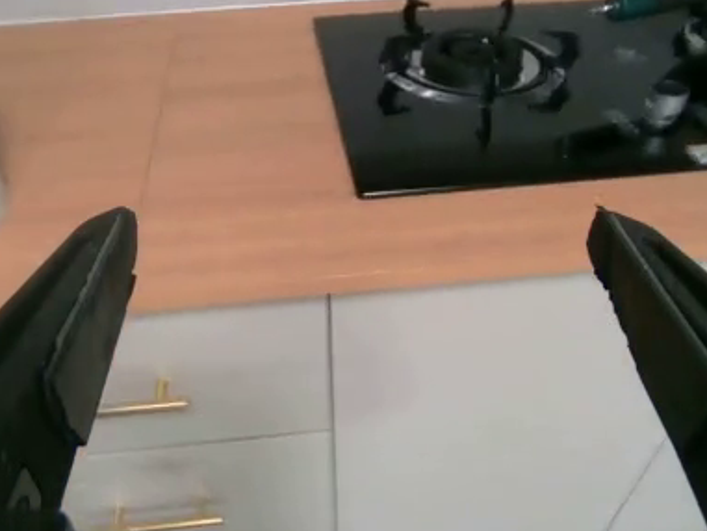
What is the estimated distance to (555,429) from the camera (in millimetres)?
698

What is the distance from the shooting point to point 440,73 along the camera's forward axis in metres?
0.672

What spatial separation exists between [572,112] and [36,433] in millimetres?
641

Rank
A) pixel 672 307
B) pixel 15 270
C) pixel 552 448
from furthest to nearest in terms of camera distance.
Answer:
pixel 552 448, pixel 15 270, pixel 672 307

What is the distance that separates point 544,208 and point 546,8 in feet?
1.486

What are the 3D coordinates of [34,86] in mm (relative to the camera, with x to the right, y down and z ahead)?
(-378, -212, 684)

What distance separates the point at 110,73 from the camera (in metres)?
0.706

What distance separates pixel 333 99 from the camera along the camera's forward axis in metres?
0.649

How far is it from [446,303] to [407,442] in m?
0.243

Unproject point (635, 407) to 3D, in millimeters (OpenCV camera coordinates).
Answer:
(307, 155, 678)

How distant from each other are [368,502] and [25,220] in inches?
21.01

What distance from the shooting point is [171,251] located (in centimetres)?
47.3

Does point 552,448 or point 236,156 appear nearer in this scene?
point 236,156

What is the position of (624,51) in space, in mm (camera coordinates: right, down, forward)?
(327, -260, 735)

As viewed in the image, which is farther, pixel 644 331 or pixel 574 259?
pixel 574 259

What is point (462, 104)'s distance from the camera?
2.097ft

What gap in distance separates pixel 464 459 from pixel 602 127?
15.90 inches

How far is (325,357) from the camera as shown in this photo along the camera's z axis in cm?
54.0

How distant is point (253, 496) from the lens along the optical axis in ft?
2.366

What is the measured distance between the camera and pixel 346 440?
65.6 cm

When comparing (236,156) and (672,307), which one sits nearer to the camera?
(672,307)

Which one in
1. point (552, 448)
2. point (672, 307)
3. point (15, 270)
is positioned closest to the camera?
point (672, 307)

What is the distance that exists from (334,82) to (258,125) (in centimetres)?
11.5
